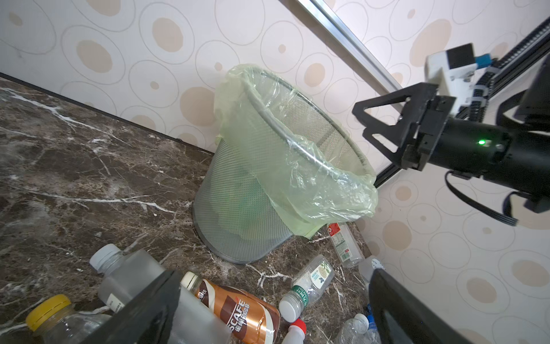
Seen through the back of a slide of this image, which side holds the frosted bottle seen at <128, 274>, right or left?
right
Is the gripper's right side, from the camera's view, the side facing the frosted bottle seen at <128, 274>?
no
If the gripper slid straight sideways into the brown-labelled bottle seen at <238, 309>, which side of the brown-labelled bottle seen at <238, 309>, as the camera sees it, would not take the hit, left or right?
left
